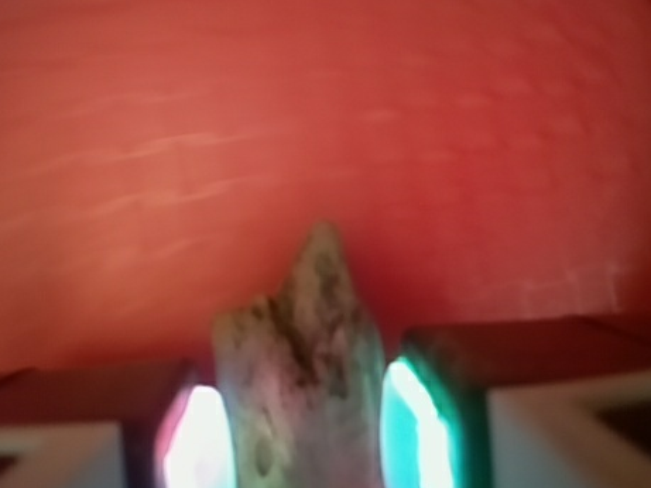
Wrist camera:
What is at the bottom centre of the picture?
A rough, brownish piece with a pointed tip, maybe wood or bark
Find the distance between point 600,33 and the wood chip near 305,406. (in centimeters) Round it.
8 cm
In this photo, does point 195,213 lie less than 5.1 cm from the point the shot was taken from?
no
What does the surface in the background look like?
Red and slightly textured
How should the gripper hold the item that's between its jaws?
Gently but firmly, by its sides
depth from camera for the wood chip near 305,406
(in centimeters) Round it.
7 cm
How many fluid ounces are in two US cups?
Two US cups hold 16 US fluid ounces.
